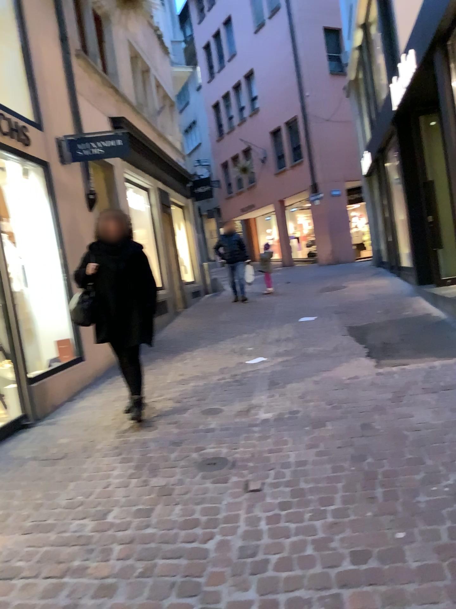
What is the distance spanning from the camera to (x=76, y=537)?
7.88 feet

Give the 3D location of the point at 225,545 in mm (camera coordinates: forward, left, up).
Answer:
(2199, 6, -1080)

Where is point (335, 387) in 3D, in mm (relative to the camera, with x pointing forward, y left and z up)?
(4035, -868, -722)

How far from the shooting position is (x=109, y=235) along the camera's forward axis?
4.09 m

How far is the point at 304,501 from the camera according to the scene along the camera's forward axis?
2.43 metres

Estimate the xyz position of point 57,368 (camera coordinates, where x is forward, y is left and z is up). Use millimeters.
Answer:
(4848, 1641, -683)

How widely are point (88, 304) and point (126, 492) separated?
176 centimetres

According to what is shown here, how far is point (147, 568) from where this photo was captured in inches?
83.6

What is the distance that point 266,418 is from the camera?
12.0 feet

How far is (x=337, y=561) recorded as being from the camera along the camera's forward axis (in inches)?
77.3

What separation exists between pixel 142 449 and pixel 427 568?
1999 mm

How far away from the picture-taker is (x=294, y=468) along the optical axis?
280cm

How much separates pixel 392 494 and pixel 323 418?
111 centimetres

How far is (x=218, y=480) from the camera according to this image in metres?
2.80

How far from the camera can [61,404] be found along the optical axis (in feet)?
15.6

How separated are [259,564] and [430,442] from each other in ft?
4.16

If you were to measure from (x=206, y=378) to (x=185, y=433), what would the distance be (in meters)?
1.37
